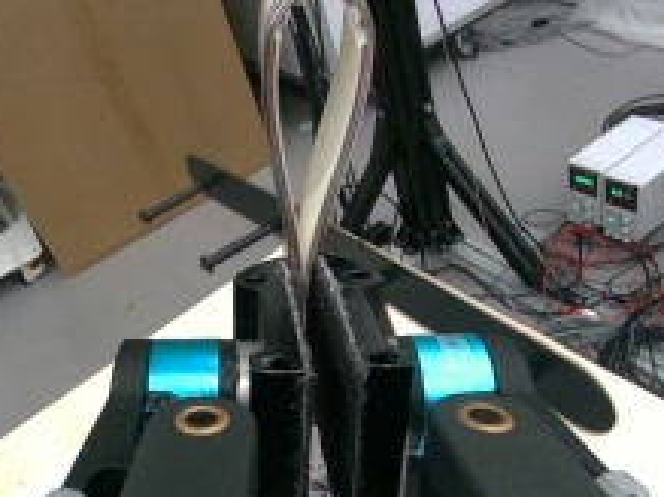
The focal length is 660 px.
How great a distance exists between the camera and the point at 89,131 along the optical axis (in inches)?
66.54

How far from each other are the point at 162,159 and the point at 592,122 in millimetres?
1141

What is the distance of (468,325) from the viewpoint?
209 millimetres

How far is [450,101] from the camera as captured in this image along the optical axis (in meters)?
2.07

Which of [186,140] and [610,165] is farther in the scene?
[186,140]

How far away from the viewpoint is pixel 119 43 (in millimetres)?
1648

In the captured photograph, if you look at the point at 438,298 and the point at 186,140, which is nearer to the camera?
the point at 438,298

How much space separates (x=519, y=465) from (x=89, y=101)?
1768mm

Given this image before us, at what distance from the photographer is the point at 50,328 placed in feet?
5.44

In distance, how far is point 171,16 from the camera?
1701mm

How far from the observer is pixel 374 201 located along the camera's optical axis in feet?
4.75

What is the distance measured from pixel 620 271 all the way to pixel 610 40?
1.04 metres

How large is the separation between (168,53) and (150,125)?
7.77 inches

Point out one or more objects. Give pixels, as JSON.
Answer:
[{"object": "strap", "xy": [316, 110]}]

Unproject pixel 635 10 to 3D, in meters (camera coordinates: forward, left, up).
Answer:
(2.242, -0.921, 0.732)

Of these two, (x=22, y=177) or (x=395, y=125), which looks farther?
(x=22, y=177)

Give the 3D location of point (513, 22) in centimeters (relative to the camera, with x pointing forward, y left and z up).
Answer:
(238.6, -59.9, 75.8)

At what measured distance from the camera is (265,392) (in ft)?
0.26
